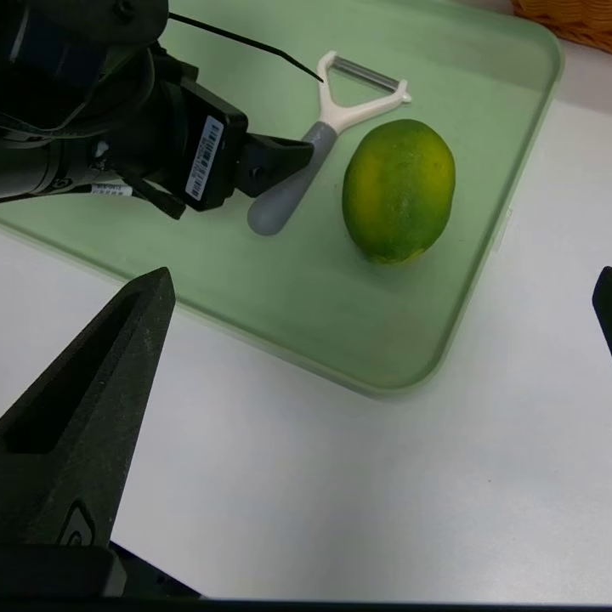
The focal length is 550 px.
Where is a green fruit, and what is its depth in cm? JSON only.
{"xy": [399, 175], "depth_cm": 29.2}
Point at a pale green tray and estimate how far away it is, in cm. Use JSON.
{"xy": [354, 317], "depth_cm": 34.0}
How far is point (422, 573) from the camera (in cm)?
29.7
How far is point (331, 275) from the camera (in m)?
0.350
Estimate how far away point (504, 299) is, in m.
0.331
